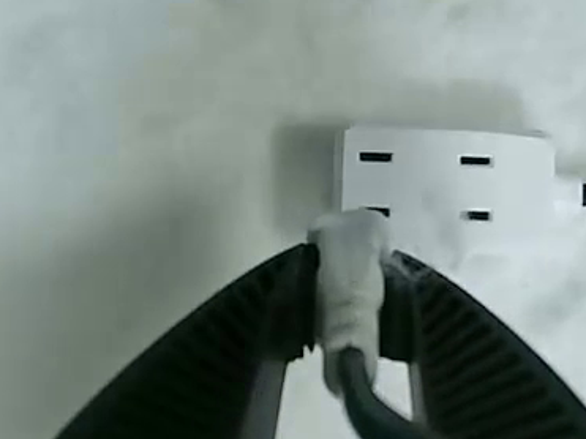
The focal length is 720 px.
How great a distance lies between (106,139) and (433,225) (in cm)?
8.2

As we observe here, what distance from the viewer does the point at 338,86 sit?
0.177 metres

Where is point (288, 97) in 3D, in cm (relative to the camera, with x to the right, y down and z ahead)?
(-0.1, -3.0, 17.7)

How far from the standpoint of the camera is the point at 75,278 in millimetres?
180

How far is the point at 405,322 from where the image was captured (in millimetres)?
119

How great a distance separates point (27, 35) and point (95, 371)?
0.084 m

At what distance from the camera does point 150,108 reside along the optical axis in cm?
17.9

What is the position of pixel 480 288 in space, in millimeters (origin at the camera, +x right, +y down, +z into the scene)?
(46, 17, 173)

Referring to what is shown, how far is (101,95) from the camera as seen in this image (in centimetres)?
18.0

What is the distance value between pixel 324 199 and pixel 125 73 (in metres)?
0.058

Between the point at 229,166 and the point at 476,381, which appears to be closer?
the point at 476,381

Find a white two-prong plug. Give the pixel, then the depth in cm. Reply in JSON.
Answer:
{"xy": [349, 261], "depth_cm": 12.9}

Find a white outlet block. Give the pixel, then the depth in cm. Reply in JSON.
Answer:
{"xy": [446, 180], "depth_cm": 16.5}

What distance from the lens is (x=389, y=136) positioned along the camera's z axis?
16.6 cm

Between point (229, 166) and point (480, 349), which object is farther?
point (229, 166)

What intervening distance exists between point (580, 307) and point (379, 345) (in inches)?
2.91

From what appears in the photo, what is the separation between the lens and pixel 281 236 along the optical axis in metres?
0.177

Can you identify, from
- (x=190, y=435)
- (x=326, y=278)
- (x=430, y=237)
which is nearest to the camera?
(x=190, y=435)

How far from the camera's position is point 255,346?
0.358ft
